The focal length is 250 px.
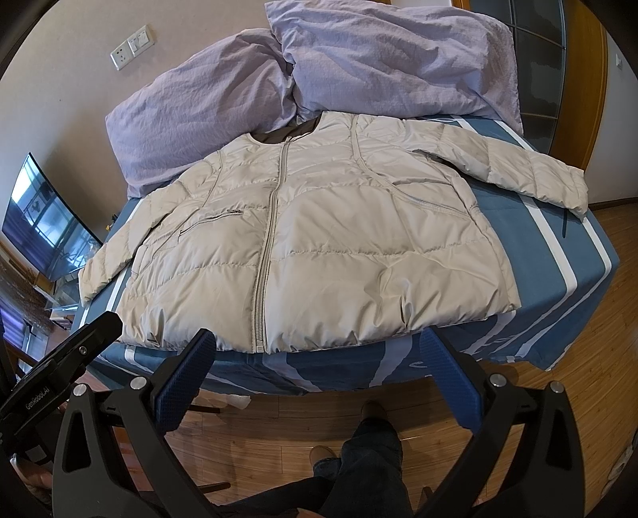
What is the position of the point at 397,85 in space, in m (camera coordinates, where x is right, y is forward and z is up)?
(0.180, 0.433, 0.391)

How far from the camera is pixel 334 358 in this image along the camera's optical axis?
10.43 inches

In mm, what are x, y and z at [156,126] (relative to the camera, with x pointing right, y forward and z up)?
(-447, 495, 366)

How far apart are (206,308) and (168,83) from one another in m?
0.603

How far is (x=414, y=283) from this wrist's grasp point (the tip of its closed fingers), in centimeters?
13.5

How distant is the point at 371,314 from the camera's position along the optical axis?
0.704 feet

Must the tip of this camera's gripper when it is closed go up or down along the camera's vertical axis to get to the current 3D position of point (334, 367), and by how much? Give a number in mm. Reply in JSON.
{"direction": "down", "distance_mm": 97}

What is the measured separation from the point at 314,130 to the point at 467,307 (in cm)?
50.0

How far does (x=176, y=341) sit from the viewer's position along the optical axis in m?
0.255

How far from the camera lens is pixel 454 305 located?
199 millimetres

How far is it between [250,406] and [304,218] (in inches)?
36.69

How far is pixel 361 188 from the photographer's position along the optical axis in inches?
13.47

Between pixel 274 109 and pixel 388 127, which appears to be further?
pixel 274 109

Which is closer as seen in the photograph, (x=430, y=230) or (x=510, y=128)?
(x=430, y=230)

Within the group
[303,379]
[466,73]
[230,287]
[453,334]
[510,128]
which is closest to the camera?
[453,334]

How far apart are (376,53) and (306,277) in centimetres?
50.2

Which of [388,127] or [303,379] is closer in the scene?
[303,379]

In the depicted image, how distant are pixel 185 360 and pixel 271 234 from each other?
256mm

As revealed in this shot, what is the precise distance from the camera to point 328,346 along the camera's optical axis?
0.218 metres

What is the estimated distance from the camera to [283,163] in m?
0.471

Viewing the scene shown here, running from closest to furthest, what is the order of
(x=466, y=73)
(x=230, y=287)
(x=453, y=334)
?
(x=453, y=334)
(x=230, y=287)
(x=466, y=73)

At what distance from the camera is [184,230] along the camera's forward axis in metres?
0.384

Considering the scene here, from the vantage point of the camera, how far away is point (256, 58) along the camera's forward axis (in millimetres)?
446

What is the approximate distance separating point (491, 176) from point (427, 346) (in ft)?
1.187

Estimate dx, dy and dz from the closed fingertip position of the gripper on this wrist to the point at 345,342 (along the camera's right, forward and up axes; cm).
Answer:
(2.4, 8.4, -3.9)

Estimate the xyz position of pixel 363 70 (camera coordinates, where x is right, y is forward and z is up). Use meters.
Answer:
(0.100, 0.416, 0.414)

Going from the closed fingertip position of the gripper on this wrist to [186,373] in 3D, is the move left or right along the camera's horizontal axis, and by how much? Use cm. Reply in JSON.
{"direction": "left", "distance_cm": 5.5}
